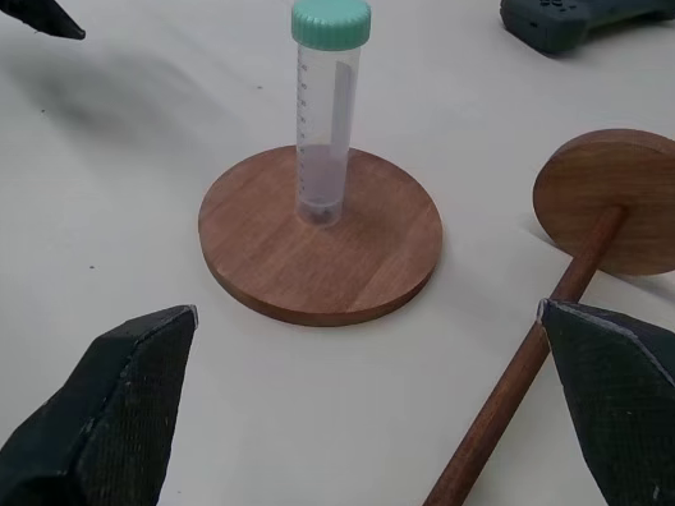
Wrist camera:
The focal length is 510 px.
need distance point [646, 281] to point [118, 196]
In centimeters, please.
33.0cm
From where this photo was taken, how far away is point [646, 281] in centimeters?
30.7cm
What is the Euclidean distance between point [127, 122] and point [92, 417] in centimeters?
35.1cm
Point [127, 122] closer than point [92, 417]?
nope
